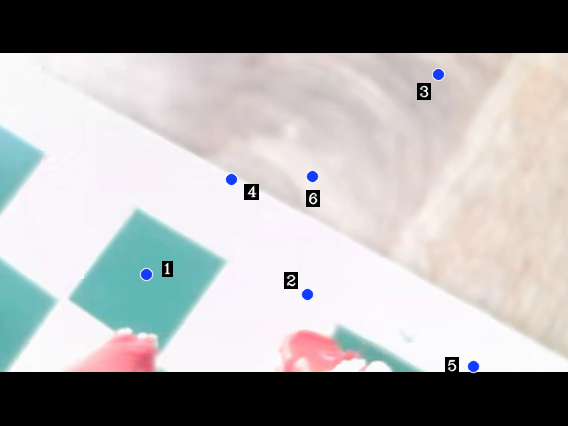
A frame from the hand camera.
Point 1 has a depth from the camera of 24.4 cm.
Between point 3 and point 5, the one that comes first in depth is point 5.
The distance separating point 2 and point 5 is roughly 5.3 cm.
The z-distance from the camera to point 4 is 25.3 cm.
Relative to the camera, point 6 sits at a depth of 25.0 cm.
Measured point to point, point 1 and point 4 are 3.9 cm apart.
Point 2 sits 23.5 cm from the camera.
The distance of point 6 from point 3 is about 5.4 cm.
